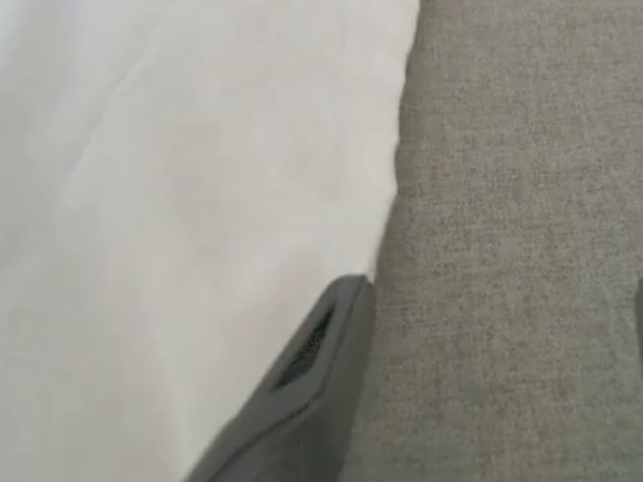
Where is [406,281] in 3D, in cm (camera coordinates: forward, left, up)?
(14.1, -1.7, -0.8)

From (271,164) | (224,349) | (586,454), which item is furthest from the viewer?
(271,164)

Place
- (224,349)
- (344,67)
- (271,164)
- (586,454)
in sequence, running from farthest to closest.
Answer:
(344,67) → (271,164) → (224,349) → (586,454)

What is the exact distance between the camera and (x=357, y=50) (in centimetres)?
19.6

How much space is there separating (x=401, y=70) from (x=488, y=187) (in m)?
0.051

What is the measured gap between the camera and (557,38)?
7.53 inches

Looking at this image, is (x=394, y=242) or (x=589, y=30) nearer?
(x=394, y=242)

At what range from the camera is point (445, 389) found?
0.405 ft

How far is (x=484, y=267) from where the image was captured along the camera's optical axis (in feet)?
0.454

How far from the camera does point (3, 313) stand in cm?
15.0

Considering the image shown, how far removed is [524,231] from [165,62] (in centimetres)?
11.6

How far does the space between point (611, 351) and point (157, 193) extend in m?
0.103

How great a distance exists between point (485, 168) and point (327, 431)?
0.293ft

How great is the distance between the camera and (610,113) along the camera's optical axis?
0.534 feet

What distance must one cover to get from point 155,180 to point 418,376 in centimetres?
7.8

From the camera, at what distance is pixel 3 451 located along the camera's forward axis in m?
0.130

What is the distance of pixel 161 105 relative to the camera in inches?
7.49

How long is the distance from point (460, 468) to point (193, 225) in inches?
3.00

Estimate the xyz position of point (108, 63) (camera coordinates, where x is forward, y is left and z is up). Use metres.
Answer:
(0.209, 0.057, 0.050)

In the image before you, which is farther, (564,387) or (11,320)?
(11,320)

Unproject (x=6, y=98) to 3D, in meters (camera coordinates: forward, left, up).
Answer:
(0.201, 0.079, 0.037)

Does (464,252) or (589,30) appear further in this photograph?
(589,30)

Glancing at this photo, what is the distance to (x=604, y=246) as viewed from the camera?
136 mm
